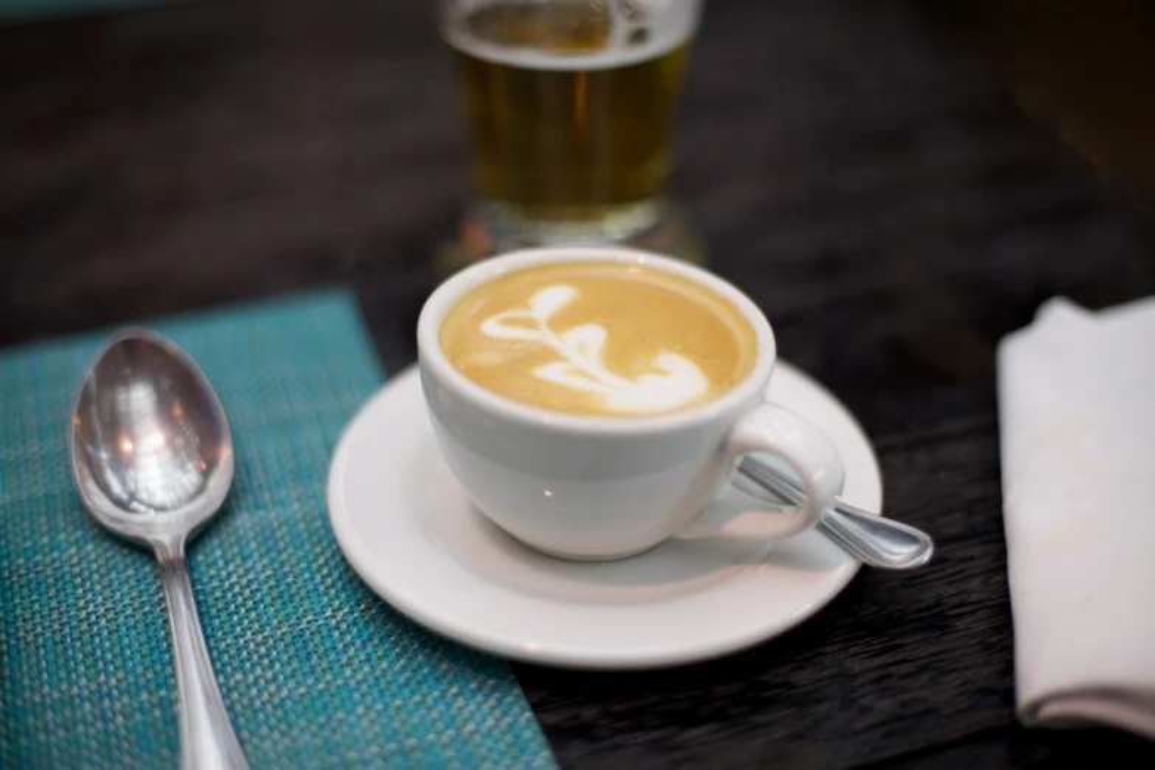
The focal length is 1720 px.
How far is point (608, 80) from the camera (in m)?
0.582
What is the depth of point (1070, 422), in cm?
48.8
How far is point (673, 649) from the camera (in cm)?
41.3
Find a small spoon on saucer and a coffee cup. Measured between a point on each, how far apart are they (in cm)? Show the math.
Small spoon on saucer: pixel (845, 522), depth ~ 44.5 cm
Coffee cup: pixel (607, 397), depth ~ 44.0 cm
Difference across the image ~ 7.0 cm
Depth difference = 44.5 - 44.0 = 0.5 cm
Total distance = sqrt(difference across the image**2 + depth difference**2) = sqrt(7.0**2 + 0.5**2) = 7.0 cm
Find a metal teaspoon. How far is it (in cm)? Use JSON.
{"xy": [161, 499], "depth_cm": 47.6}
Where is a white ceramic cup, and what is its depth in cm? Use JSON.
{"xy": [612, 453], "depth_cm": 42.0}
